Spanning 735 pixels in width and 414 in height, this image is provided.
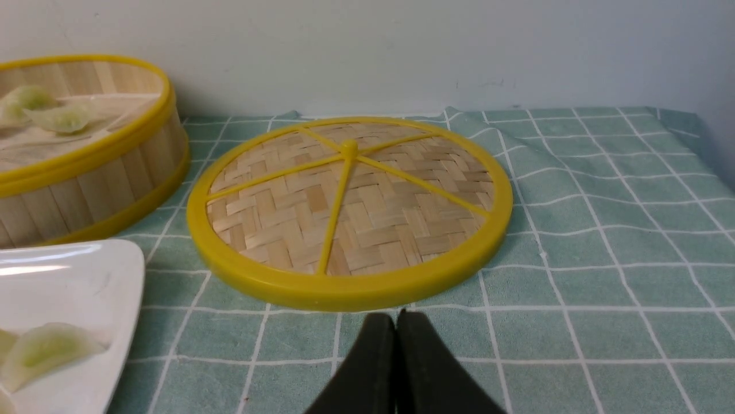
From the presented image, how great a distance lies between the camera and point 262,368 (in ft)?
0.94

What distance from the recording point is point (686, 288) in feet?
1.09

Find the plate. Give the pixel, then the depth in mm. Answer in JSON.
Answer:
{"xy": [86, 275], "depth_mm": 340}

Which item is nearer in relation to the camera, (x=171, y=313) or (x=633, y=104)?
(x=171, y=313)

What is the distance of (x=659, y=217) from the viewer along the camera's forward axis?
0.40m

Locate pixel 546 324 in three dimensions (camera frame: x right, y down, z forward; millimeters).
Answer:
(38, 24, 112)

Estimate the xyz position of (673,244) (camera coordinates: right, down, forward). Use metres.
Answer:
(0.216, 0.023, 0.369)

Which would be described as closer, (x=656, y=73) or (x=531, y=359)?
(x=531, y=359)

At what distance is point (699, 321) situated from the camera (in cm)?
31.1

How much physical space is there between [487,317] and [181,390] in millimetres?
178

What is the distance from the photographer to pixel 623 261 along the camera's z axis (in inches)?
13.94

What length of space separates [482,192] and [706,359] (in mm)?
176

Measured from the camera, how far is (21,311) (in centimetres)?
31.7

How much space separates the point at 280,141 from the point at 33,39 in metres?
0.27

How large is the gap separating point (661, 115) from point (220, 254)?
18.49 inches

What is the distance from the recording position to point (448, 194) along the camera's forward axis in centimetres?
38.8

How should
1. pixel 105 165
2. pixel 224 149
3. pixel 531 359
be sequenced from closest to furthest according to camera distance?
pixel 531 359
pixel 105 165
pixel 224 149

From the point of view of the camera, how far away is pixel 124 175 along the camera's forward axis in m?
0.38
